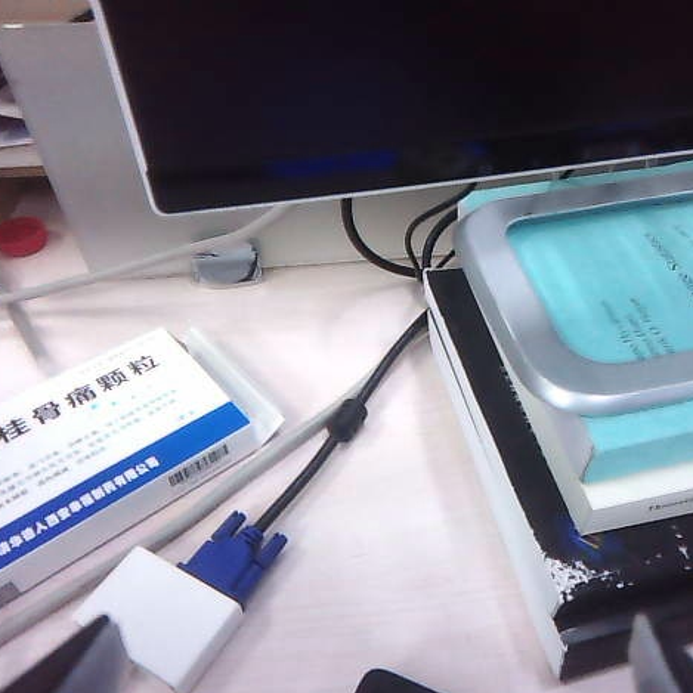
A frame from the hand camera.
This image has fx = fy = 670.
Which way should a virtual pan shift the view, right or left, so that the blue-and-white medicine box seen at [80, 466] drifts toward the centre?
left

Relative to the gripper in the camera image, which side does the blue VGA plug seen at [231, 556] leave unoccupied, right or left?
right

